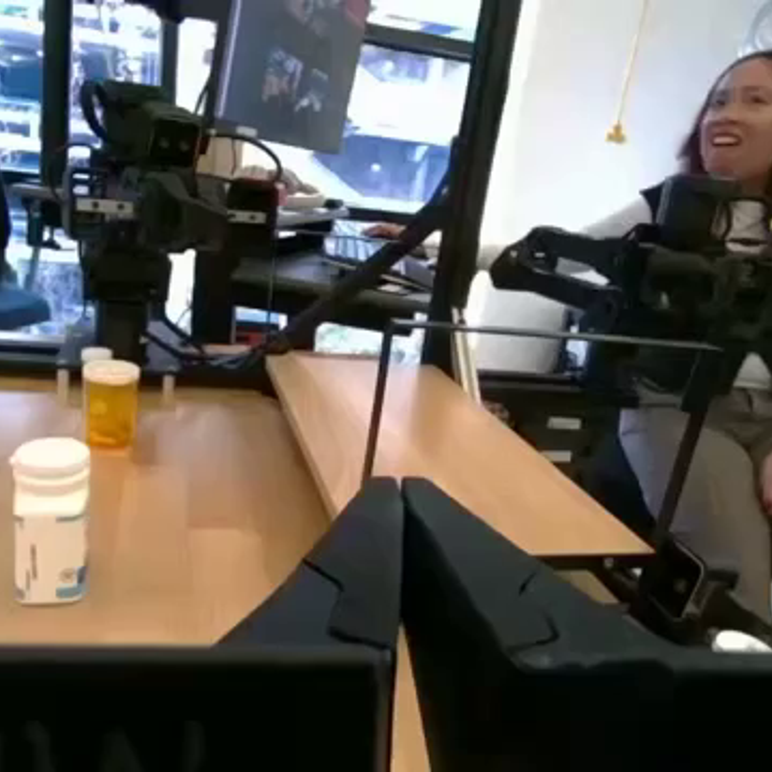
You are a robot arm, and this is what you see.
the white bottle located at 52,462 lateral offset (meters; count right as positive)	-0.163
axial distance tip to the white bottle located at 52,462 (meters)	0.238
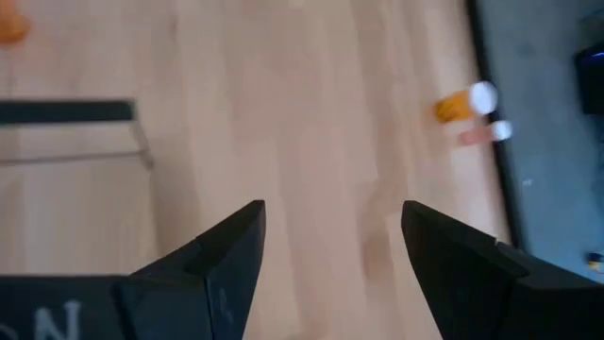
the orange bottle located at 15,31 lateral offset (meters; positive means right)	-0.263
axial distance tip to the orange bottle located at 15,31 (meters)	0.196
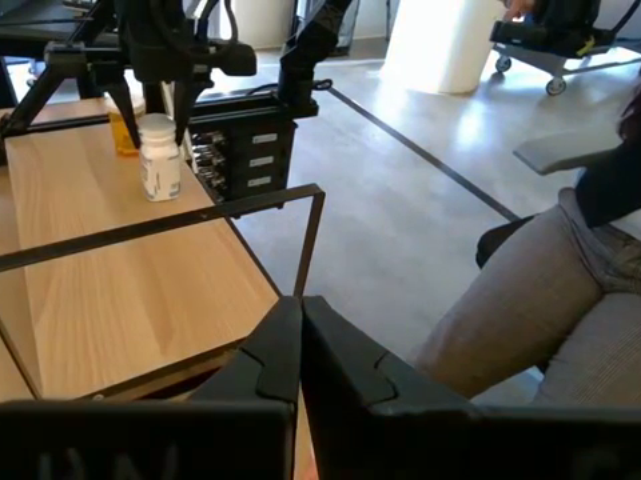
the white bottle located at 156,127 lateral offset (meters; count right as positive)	-0.114
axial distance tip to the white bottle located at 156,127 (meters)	0.346
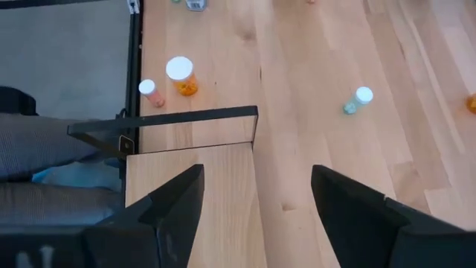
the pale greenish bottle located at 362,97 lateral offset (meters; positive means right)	0.187
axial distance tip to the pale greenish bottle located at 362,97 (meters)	0.285
